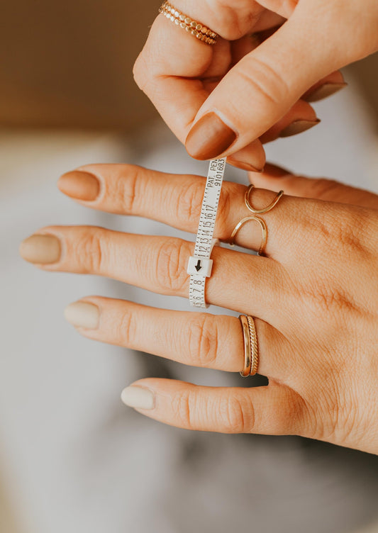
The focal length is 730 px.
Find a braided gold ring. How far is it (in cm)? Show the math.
Location: (249, 346)
Opposite edges: (247, 315), (251, 375)
Apparent size = √((251 - 247)² + (375 - 315)²) = 60 px
True size ≈ 1.9 cm
Depth = focal length · true size / apparent size = 730 · 1.9 / 60 = 23.1 cm
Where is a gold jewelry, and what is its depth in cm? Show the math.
Location: (255, 218)
Opposite edges: (254, 186), (257, 254)
Apparent size = √((257 - 254)² + (254 - 186)²) = 68 px
True size ≈ 2.2 cm
Depth = focal length · true size / apparent size = 730 · 2.2 / 68 = 23.6 cm
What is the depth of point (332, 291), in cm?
22.1
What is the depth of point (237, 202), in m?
0.231
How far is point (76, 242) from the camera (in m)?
0.241
